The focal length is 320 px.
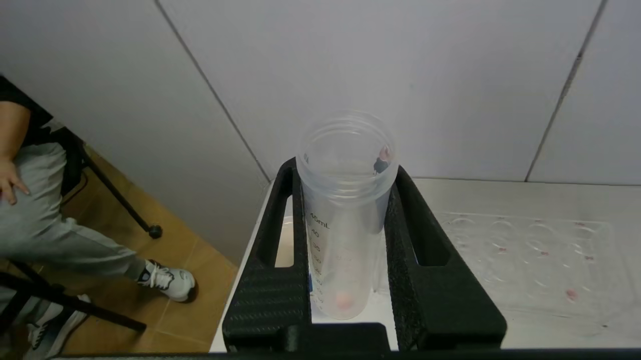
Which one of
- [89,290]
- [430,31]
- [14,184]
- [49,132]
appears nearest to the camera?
[430,31]

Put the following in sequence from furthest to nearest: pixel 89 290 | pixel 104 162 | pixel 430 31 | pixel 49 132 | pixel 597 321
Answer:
pixel 104 162, pixel 89 290, pixel 49 132, pixel 597 321, pixel 430 31

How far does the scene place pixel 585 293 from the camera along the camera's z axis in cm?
35.8

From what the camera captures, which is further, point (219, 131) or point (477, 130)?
point (219, 131)

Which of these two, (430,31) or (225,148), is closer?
(430,31)

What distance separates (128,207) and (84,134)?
3.591ft

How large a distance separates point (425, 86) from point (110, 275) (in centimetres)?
138.4

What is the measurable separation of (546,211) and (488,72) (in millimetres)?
215

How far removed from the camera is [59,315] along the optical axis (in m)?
1.439

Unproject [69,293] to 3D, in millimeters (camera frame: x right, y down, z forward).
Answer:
(-1243, 581, 1604)

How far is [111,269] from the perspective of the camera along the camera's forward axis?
1.243 meters

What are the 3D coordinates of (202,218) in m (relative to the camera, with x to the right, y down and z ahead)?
(-0.331, 0.119, 0.932)

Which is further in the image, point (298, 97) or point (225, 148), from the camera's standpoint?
point (225, 148)

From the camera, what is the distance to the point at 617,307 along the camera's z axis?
347mm

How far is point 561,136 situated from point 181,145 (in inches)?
23.27

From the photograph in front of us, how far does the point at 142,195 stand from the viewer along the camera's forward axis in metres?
1.875

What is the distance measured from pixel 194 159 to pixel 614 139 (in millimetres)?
645

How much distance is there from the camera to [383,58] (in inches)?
13.62

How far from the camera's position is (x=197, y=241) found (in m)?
1.582

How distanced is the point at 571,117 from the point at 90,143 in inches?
33.28

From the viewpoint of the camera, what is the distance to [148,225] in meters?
1.729

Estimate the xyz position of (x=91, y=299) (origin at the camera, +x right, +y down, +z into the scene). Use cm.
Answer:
(-110.1, 59.3, 155.9)

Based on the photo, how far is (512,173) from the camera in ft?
1.451
